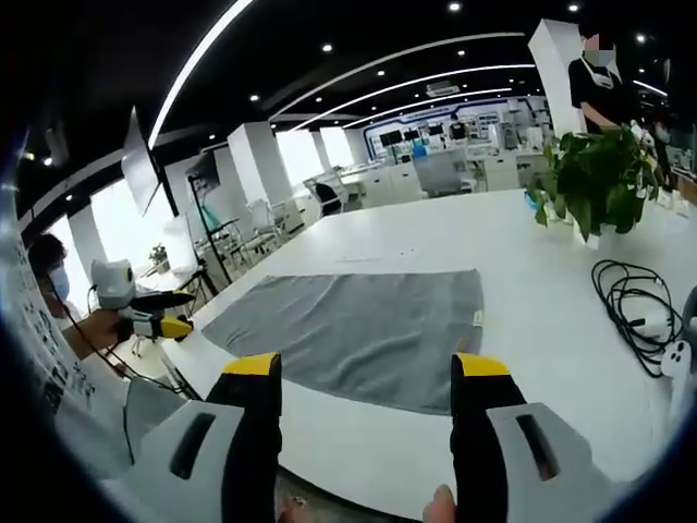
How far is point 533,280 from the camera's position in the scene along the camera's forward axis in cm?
37.6

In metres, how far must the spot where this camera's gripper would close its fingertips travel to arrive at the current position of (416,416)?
0.195

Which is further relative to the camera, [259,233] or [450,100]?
[450,100]

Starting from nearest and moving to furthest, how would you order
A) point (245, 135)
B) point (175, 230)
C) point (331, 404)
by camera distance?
point (331, 404), point (175, 230), point (245, 135)

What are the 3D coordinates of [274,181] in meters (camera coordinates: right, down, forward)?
(-1.793, -1.543, 4.461)

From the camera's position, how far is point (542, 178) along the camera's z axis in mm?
449

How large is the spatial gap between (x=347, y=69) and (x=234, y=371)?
4.592 metres

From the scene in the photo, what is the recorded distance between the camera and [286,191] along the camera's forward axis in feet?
15.480

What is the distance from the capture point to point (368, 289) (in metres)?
0.543

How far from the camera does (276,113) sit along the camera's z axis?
4184mm

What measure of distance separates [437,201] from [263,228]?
2965 millimetres

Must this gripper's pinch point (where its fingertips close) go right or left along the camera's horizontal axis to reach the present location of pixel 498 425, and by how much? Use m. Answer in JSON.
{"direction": "right", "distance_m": 0.031}

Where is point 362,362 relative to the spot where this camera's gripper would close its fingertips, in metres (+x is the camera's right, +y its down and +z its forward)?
(-0.009, 0.120, 0.221)

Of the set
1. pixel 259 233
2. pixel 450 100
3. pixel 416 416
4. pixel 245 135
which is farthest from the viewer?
pixel 450 100

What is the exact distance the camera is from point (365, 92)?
456.6cm

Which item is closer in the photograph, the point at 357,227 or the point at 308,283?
the point at 308,283

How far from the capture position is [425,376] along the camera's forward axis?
0.289m

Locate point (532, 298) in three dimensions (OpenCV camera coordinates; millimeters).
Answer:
(318, 80, 338)

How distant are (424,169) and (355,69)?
8.941 feet

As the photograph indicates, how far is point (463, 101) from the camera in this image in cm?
498.5

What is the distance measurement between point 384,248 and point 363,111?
6297 mm

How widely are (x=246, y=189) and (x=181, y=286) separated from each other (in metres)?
4.416

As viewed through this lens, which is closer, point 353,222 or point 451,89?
point 353,222

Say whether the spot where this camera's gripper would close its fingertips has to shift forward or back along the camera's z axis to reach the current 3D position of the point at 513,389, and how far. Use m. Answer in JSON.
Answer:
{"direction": "back", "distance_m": 0.064}

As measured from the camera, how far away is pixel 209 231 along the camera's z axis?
1.790m

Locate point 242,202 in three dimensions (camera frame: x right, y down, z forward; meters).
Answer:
(-2.738, -1.223, 4.778)

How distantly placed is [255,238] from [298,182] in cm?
258.8
